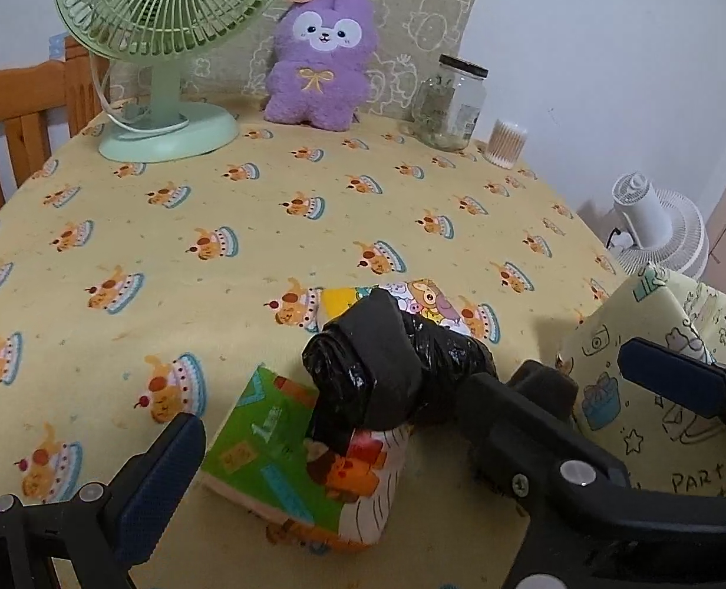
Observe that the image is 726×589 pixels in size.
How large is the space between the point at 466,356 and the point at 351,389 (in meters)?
0.064

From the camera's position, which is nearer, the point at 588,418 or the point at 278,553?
the point at 278,553

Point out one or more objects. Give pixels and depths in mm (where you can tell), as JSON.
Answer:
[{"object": "glass jar", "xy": [452, 101]}, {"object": "yellow table", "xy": [113, 254], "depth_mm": 203}, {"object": "yellow cartoon storage box", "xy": [644, 407], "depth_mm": 136}, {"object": "green desk fan", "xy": [172, 20]}, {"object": "cartoon-print tissue pack", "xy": [408, 296], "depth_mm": 197}, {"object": "cotton-swab tub", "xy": [508, 143], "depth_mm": 497}]

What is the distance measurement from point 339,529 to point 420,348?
75 millimetres

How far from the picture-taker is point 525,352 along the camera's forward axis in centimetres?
22.5

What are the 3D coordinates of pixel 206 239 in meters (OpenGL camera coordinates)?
(-0.109, 0.039, -0.235)

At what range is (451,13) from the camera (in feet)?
1.440

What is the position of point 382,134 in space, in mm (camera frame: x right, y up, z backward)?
(28, 229, -483)

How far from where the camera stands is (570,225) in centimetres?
42.4

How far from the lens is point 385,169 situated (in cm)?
38.4

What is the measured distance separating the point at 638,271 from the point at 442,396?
13.2 cm

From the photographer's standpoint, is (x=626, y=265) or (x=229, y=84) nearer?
(x=229, y=84)

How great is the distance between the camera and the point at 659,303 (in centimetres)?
13.8

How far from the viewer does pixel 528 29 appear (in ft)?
1.505

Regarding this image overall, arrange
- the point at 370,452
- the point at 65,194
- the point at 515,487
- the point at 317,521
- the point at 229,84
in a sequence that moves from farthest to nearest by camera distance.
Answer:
the point at 229,84
the point at 65,194
the point at 370,452
the point at 317,521
the point at 515,487

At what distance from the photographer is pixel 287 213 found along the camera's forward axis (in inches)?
10.99

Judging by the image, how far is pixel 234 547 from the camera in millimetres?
108

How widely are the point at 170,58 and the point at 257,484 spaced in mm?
339
